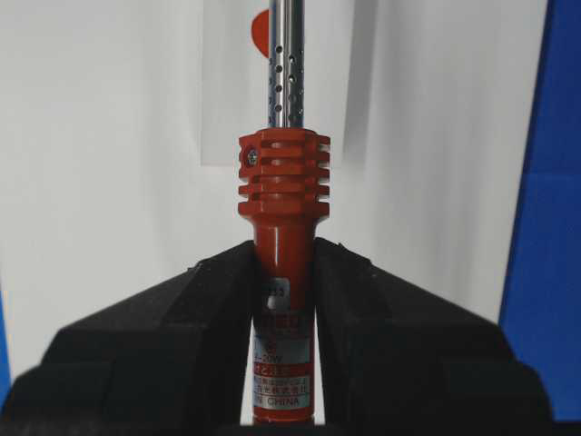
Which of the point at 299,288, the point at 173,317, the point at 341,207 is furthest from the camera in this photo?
the point at 341,207

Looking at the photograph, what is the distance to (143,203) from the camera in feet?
0.798

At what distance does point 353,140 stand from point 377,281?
14.6 cm

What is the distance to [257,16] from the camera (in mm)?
213

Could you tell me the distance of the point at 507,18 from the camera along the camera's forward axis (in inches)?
9.60

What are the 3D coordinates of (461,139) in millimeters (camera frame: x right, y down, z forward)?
(76, -38, 255)

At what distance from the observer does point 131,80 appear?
0.229m

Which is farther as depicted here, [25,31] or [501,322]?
[501,322]

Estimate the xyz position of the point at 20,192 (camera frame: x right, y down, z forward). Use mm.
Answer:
(-106, -14, 236)

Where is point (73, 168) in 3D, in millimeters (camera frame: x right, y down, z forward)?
(-85, -23, 236)

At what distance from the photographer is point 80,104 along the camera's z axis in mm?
230

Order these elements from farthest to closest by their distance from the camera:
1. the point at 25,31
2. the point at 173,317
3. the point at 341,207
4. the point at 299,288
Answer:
1. the point at 341,207
2. the point at 25,31
3. the point at 299,288
4. the point at 173,317

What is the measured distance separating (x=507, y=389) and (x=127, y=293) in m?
0.204

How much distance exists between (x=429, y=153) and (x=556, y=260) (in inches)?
3.38

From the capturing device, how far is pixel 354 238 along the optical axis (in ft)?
0.856

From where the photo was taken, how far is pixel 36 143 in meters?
0.231

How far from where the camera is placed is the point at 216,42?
0.222 m

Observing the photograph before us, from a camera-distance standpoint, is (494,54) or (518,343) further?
(518,343)

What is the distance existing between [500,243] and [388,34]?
0.357ft

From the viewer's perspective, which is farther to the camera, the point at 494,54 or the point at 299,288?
the point at 494,54

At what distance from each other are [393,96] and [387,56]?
16 mm

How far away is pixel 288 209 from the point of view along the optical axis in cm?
14.5

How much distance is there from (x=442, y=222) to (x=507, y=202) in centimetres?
3.1
